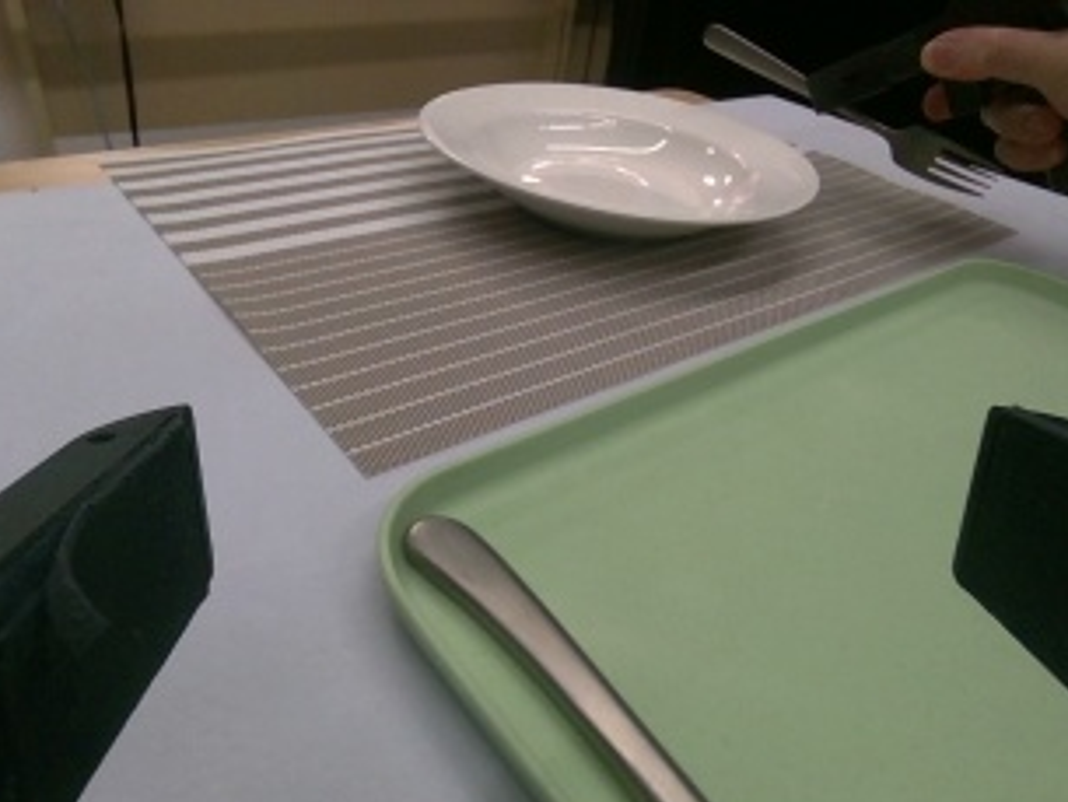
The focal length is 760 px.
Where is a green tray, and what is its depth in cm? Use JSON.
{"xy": [726, 520], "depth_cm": 22.7}
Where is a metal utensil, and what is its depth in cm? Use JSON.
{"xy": [453, 555], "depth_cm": 19.5}
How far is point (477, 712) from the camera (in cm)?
16.1
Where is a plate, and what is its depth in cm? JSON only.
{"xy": [632, 166], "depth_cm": 46.2}
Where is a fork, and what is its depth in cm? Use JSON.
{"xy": [929, 155], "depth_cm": 42.6}
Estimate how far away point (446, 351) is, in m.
0.29
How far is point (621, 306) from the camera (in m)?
0.33
